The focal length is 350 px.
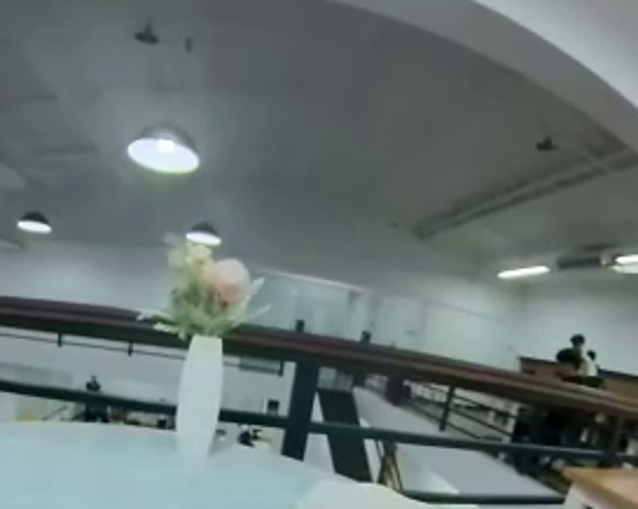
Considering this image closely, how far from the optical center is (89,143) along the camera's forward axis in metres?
3.99

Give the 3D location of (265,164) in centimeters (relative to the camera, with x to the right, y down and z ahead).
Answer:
(-65.7, -116.8, 471.5)

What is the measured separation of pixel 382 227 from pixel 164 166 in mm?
3897

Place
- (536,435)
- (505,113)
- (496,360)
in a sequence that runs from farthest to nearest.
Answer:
(496,360)
(505,113)
(536,435)

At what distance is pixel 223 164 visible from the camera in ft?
15.41

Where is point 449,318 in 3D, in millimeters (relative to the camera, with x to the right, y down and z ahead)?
(2290, 1014, 6128)

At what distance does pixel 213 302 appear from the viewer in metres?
0.54

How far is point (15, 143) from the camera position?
3636 mm

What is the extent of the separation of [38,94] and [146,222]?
7.751 ft

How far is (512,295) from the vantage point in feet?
20.95

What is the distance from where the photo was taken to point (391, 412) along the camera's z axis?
4601 millimetres

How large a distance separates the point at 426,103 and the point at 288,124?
139.2 centimetres

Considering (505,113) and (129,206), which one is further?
(129,206)

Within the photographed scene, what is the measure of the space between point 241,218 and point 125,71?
2756mm

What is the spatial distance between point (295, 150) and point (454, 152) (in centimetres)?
178.9

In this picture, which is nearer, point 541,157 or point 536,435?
point 536,435

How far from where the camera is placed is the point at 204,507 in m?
0.34

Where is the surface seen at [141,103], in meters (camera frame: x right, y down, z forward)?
(-1.711, -1.651, 3.481)

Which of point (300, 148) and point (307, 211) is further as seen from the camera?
point (307, 211)

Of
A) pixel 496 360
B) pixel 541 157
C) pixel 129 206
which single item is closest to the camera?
pixel 541 157

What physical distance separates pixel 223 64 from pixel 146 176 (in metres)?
2.42

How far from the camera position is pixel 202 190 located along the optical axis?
5177 millimetres

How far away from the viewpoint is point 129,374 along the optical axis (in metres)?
4.43
